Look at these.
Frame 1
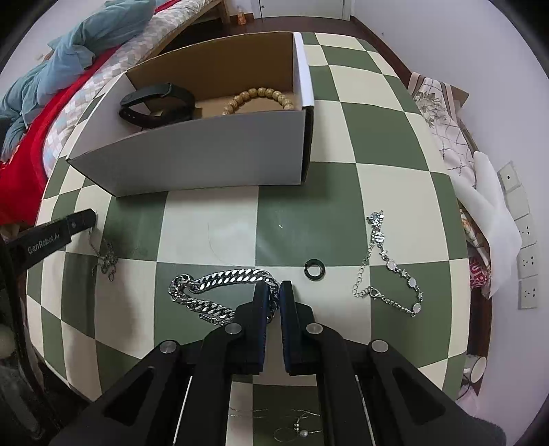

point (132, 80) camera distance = 14.4 centimeters
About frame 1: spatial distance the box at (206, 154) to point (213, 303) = 9.6 centimeters
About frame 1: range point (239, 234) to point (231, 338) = 8.6 centimeters
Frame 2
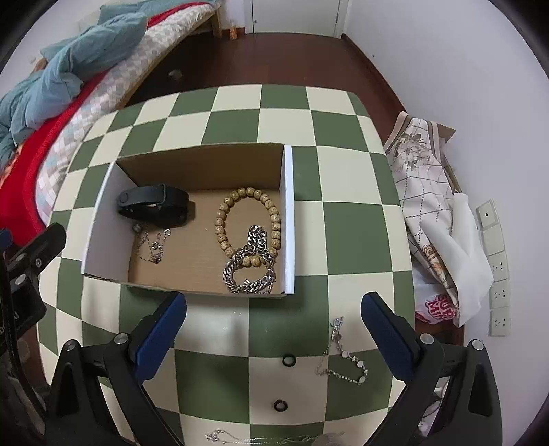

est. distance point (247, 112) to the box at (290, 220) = 22.5 centimeters
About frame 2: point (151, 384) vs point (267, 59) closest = point (151, 384)
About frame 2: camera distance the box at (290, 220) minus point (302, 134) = -12.0 centimeters
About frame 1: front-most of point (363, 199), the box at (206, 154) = the box at (206, 154)
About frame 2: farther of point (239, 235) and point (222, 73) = point (222, 73)
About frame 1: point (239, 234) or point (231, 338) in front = point (231, 338)
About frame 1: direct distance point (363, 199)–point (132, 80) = 25.9 centimeters
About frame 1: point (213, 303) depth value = 13.2 centimeters
